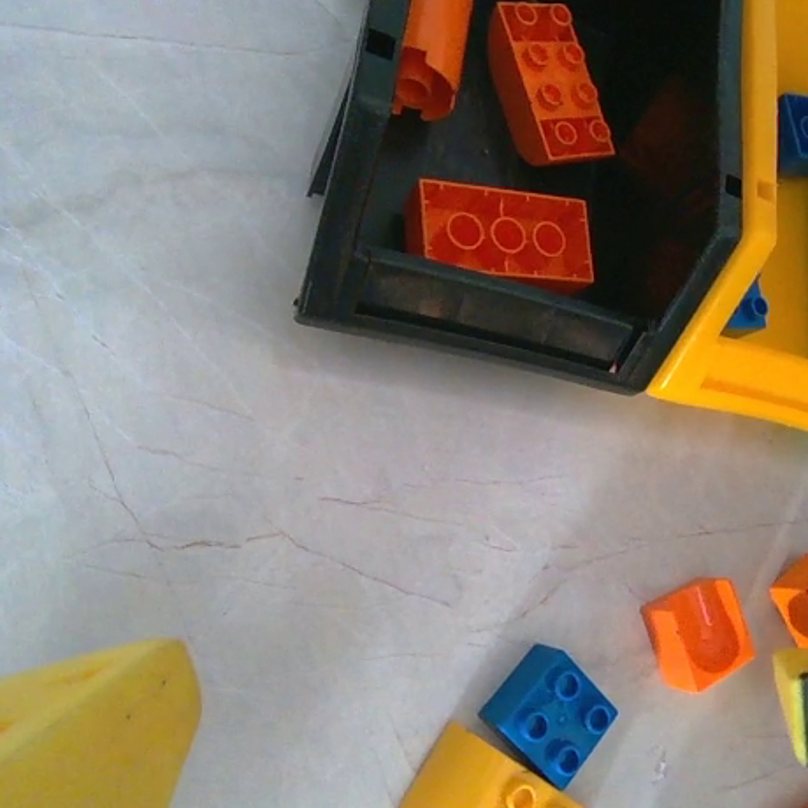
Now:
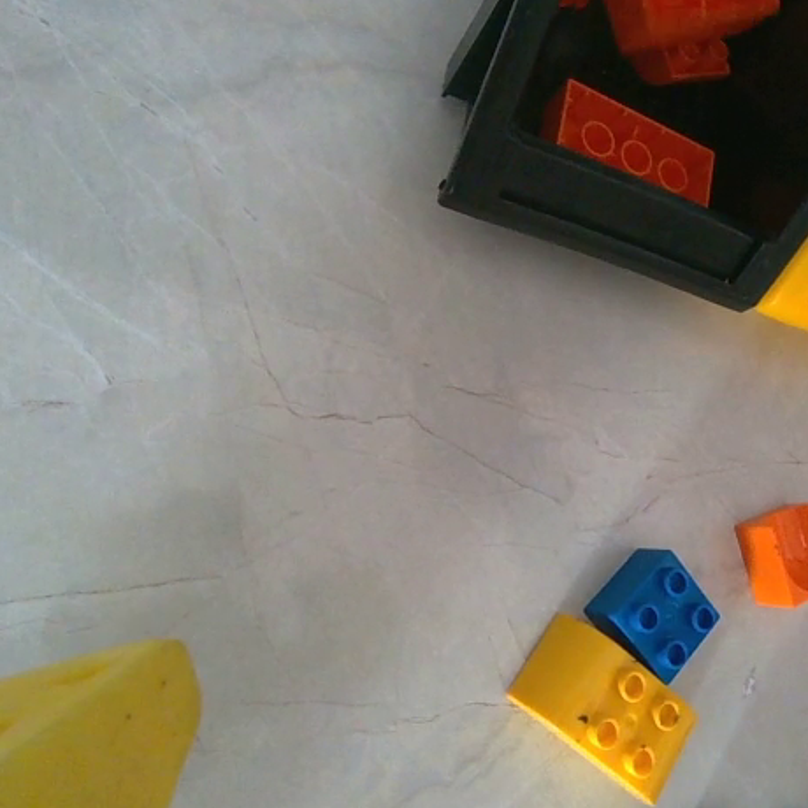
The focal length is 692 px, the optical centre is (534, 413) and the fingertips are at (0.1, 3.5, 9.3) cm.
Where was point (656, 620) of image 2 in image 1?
[546, 727]
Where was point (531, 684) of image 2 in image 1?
[419, 801]
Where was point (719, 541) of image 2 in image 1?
[624, 625]
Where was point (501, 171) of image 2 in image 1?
[353, 286]
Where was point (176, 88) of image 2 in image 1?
[10, 215]
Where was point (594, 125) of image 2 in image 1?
[458, 217]
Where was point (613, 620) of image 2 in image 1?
[502, 730]
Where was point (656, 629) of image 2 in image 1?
[545, 738]
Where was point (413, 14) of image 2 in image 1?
[276, 110]
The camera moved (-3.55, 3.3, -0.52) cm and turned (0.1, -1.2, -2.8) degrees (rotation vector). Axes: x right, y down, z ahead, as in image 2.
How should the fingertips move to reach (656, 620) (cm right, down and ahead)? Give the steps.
Same point in image 1: (546, 727)
Lens distortion: small
Without the rotation = (546, 727) rotated by (-0.1, 1.2, 2.8) degrees = (545, 729)
Parallax in x = 545 − 656 = -111 px
Pixels from centre = 545 − 534 = 11 px
Depth = (focal length × move right − pixels from centre × move ahead) / parallax = (692 × (-3.55) − 11 × (-0.52)) / (-111) = (-2456.6 − (-5.72)) / (-111) = -2450.88 / (-111) = 22.1 cm
Right of the camera = (x − centre x) × depth / focal length = (656 − 534) × 22.1 / 692 = 3.9 cm
Down from the camera = (y − centre y) × depth / focal length = (620 − 413) × 22.1 / 692 = 6.6 cm
Offset = (right, down, depth) − fingertips = (3.9, 6.6, 22.1) − (0.1, 3.5, 9.3) = (3.8, 3.1, 12.8) cm
Between the fingers? no
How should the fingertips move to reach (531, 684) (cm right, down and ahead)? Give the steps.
Same point in image 1: (419, 801)
Lens distortion: small
Without the rotation = (419, 801) rotated by (-0.1, 1.2, 2.8) degrees = (415, 795)
Parallax in x = 415 − 531 = -116 px
Pixels from centre = 415 − 534 = -119 px
Depth = (focal length × move right − pixels from centre × move ahead) / parallax = (692 × (-3.55) − (-119) × (-0.52)) / (-116) = (-2456.6 − 61.88) / (-116) = -2518.48 / (-116) = 21.7 cm
Right of the camera = (x − centre x) × depth / focal length = (531 − 534) × 21.7 / 692 = -0.1 cm
Down from the camera = (y − centre y) × depth / focal length = (684 − 413) × 21.7 / 692 = 8.5 cm
Offset = (right, down, depth) − fingertips = (-0.1, 8.5, 21.7) − (0.1, 3.5, 9.3) = (-0.2, 5.0, 12.4) cm
Between the fingers? no
